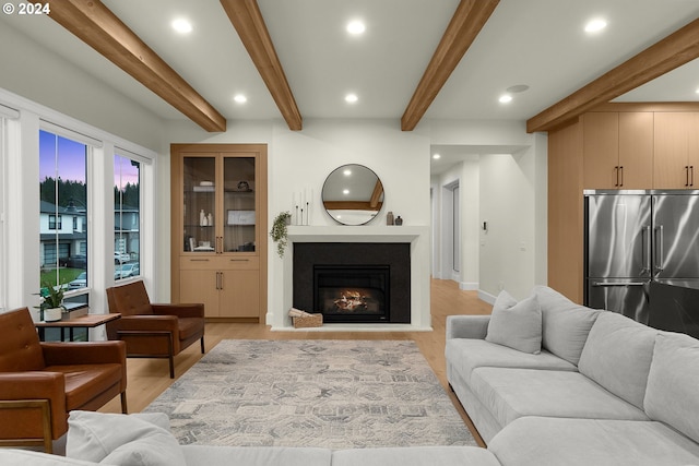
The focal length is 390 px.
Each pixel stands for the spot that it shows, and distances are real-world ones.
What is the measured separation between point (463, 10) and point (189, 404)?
3286 millimetres

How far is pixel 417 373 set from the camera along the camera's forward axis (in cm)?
343

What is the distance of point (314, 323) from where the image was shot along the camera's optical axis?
5.06m

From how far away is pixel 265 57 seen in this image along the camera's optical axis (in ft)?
9.99

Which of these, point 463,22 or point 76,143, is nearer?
point 463,22

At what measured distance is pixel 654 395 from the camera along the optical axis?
167 cm

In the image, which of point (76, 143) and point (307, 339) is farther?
point (307, 339)

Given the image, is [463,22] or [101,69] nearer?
[463,22]

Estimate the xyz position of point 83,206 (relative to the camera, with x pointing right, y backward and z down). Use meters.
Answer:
(-2.74, -4.00, -0.27)

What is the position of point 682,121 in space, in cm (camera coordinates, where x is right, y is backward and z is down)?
(386, -450, -129)

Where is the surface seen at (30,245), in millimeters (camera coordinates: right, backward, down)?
(-2570, -3119, 97)

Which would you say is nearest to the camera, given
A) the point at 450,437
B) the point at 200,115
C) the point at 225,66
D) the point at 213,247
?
the point at 450,437

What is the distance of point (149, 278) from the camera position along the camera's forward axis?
17.0 feet

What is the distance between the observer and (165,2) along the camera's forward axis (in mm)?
2553

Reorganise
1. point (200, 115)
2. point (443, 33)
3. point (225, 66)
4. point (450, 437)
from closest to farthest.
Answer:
point (450, 437) < point (443, 33) < point (225, 66) < point (200, 115)

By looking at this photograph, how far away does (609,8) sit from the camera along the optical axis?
2625 millimetres

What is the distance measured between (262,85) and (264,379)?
290 centimetres

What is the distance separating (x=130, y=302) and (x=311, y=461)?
3.08 m

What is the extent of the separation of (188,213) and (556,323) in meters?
4.69

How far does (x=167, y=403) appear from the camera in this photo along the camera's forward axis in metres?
2.83

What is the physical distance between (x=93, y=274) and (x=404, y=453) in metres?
4.03

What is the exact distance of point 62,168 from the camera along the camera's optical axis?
3666 millimetres

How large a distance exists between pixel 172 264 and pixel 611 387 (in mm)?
5069
